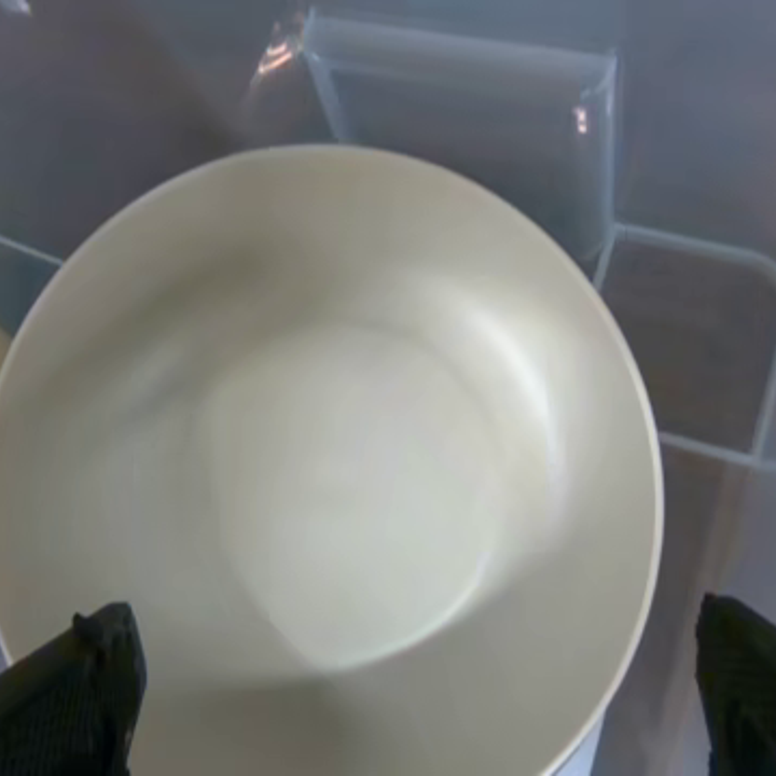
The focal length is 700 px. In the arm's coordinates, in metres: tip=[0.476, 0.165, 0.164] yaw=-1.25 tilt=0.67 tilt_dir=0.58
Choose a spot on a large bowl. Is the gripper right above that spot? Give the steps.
Large bowl: pixel (317, 445)
Going straight down, the gripper lands at: (485, 583)
Offset right in the image ~ -0.059 m
Offset up in the image ~ 0.046 m
Image right, in the arm's axes = (cos(yaw), sin(yaw)) = (cos(-1.25), sin(-1.25)) = (0.315, -0.949)
Image up, in the arm's axes = (-sin(yaw), cos(yaw)) = (0.949, 0.315)
Move = offset right * image right + offset up * image up = -0.059 * (0.315, -0.949) + 0.046 * (0.949, 0.315) = (0.025, 0.070) m
New position = tip + move = (0.476, 0.165) + (0.025, 0.070) = (0.501, 0.235) m
Length of the move = sqrt(0.025**2 + 0.070**2) = 0.074 m
Lined up (within 0.02 m)? 0.074 >= 0.02, so no
